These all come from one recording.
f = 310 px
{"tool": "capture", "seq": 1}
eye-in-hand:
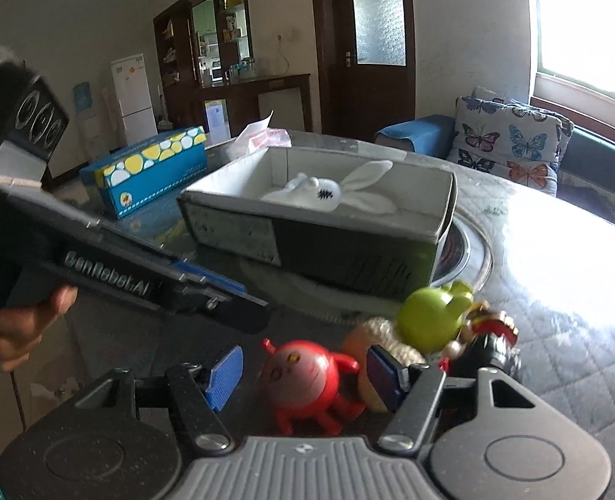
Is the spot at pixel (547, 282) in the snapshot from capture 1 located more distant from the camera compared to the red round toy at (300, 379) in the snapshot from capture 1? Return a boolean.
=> true
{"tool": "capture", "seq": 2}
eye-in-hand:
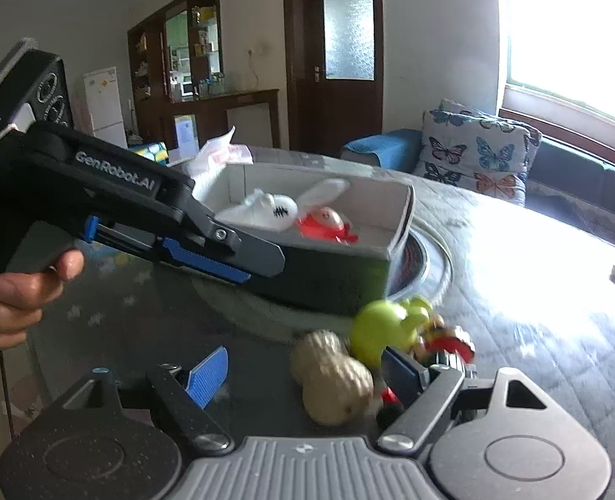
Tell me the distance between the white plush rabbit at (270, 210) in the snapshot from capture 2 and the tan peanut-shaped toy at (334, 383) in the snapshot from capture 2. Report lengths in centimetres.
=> about 24.3 centimeters
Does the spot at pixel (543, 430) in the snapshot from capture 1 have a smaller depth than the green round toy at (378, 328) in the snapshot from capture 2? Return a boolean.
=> true
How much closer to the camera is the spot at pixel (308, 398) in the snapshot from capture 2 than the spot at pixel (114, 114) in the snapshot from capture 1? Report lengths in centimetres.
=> 327.8 centimeters
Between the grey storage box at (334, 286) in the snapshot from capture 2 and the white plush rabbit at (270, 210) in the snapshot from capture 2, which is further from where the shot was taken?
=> the white plush rabbit
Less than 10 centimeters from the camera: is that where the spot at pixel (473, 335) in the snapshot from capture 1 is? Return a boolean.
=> false
